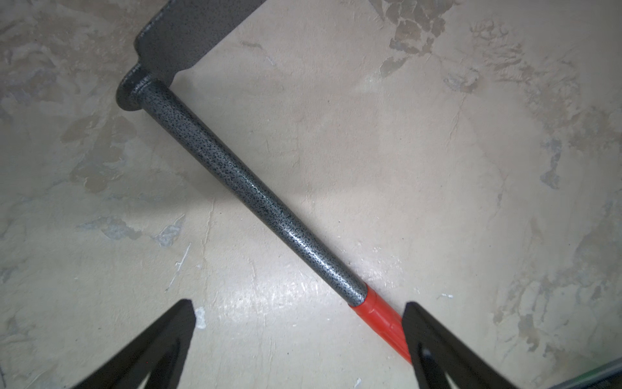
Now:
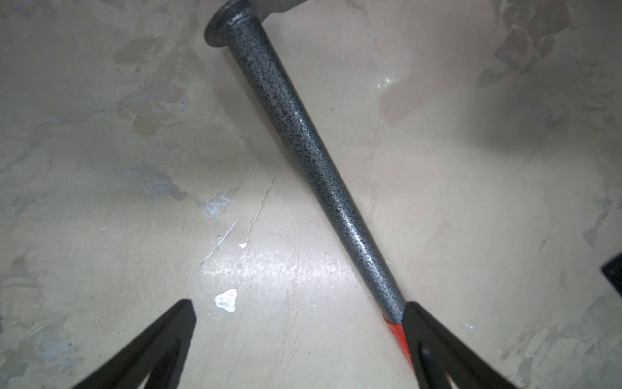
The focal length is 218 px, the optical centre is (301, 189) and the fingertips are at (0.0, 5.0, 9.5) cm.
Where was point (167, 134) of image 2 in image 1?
[115, 187]
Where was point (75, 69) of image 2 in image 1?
[33, 155]
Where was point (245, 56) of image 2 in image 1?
[153, 112]
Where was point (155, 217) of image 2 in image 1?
[117, 258]
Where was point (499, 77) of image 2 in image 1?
[401, 63]
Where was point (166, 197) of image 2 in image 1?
[124, 239]
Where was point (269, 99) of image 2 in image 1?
[182, 139]
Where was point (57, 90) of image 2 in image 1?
[21, 175]
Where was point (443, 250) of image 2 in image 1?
[395, 227]
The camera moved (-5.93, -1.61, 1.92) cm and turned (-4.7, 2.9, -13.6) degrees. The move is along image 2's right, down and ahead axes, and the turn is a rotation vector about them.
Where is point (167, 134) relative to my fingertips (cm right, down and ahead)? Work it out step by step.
In image 1: (115, 187)
Lens distortion: small
Corrected for the turn = (115, 187) rotated by (4.7, -2.9, 13.6) degrees = (101, 121)
Shift in x = 101 − 167 = -66 px
Pixels from centre = 101 − 301 = -200 px
Depth = (focal length × move right − pixels from centre × move ahead) / shift = (218 × (-5.93) − (-200) × 1.92) / (-66) = (-1292.74 − (-384)) / (-66) = -908.74 / (-66) = 13.8 cm
Right of the camera ≈ -8.5 cm
Down from the camera ≈ -3.2 cm
Offset = (right, down, depth) − fingertips = (-8.5, -3.2, 13.8) − (0.0, 5.0, 9.5) = (-8.5, -8.2, 4.3) cm
Between the fingers? no
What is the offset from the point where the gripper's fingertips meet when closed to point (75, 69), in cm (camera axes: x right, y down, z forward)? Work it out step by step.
In image 1: (33, 155)
Lens distortion: small
Corrected for the turn = (33, 155) rotated by (4.7, -2.9, 13.6) degrees = (14, 63)
Shift in x = 14 − 75 = -61 px
Pixels from centre = 14 − 301 = -287 px
Depth = (focal length × move right − pixels from centre × move ahead) / shift = (218 × (-5.93) − (-287) × 1.92) / (-61) = (-1292.74 − (-551.04)) / (-61) = -741.7 / (-61) = 12.2 cm
Right of the camera ≈ -12.7 cm
Down from the camera ≈ -6.4 cm
Offset = (right, down, depth) − fingertips = (-12.7, -6.4, 12.2) − (0.0, 5.0, 9.5) = (-12.7, -11.4, 2.7) cm
Between the fingers? no
